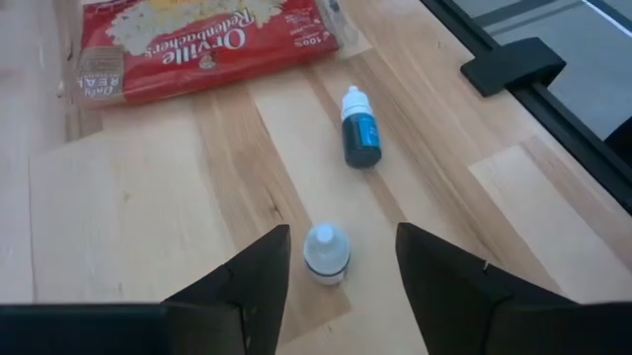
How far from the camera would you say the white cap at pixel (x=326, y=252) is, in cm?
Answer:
Around 12.8 cm
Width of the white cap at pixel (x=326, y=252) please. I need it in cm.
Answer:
Around 1.9 cm
